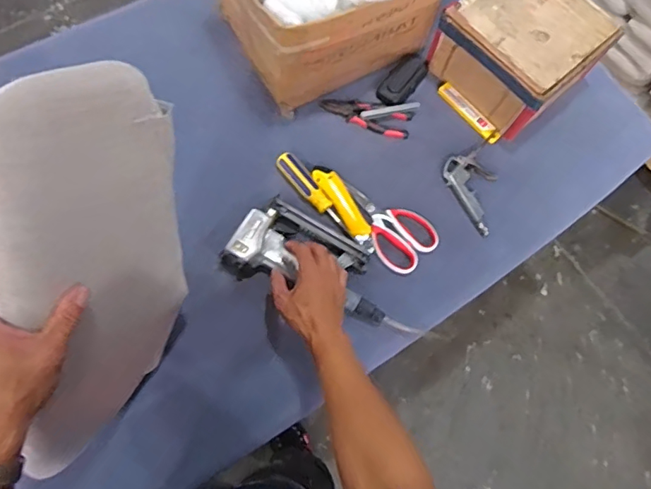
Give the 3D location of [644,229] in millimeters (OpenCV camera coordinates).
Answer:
(1108, -53, 1737)

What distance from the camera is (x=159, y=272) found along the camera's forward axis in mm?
569

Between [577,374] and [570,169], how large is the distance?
2.911ft

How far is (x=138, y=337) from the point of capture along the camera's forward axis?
23.25 inches

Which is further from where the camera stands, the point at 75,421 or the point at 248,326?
the point at 248,326

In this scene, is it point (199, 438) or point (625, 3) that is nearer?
point (199, 438)

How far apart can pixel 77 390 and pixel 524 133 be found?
785 millimetres

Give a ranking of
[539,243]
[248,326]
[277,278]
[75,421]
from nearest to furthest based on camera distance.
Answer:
[75,421] → [277,278] → [248,326] → [539,243]

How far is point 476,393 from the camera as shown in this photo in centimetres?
146.1

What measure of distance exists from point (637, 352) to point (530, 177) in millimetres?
996

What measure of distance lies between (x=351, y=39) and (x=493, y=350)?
1089 mm

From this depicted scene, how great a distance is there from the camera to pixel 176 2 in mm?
919

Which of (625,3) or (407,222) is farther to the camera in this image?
(625,3)

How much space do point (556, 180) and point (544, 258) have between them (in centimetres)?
82.9

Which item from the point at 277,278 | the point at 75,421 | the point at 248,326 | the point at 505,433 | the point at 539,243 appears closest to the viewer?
the point at 75,421

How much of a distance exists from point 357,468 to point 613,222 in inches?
63.85

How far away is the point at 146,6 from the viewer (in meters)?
0.915

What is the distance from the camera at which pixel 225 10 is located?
864 millimetres

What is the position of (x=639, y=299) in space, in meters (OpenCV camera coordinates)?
(0.981, 0.173, 1.562)

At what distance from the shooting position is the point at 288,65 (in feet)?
2.458

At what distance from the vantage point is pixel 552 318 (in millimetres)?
1542

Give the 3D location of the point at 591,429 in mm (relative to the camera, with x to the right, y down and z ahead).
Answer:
(774, 540, 1456)

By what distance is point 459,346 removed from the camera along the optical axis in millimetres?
1498
